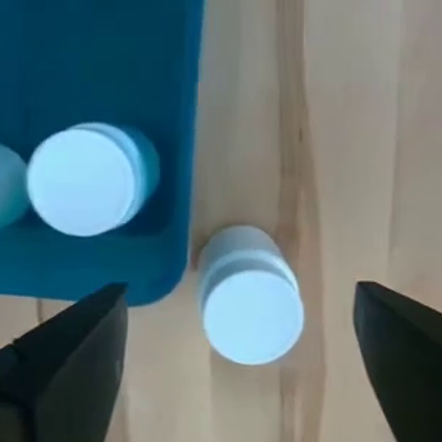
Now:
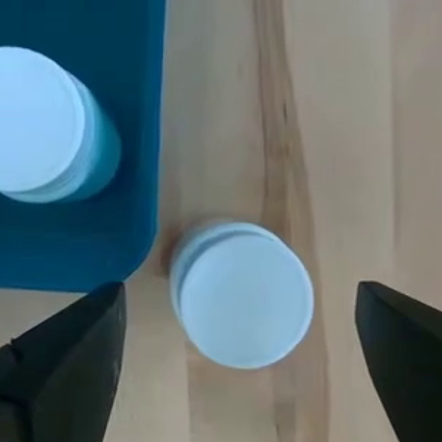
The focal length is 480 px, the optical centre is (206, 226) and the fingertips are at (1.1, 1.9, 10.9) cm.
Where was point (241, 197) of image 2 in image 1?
[261, 208]
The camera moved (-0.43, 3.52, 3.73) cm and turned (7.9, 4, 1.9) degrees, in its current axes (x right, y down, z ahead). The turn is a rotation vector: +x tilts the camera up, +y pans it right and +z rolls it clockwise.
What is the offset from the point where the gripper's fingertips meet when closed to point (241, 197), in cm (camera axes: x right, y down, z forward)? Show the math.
Match in image 1: (261, 208)
Lens distortion: small
Without the rotation = (261, 208) rotated by (-7.9, -4, -1.9) degrees = (228, 273)
Shift in y = 273 − 197 = 76 px
Pixels from centre = 273 − 226 = 47 px
Depth = (focal length × move down − pixels from centre × move ahead) / shift = (480 × 3.52 − 47 × 3.73) / 76 = (1689.6 − 175.31) / 76 = 1514.29 / 76 = 19.9 cm
Right of the camera = (x − centre x) × depth / focal length = (241 − 206) × 19.9 / 480 = 1.5 cm
Down from the camera = (y − centre y) × depth / focal length = (197 − 226) × 19.9 / 480 = -1.2 cm
From the fingertips = (right, down, depth) − fingertips = (1.5, -1.2, 19.9) − (1.1, 1.9, 10.9) = (0.4, -3.1, 9.0) cm
Between the fingers? no
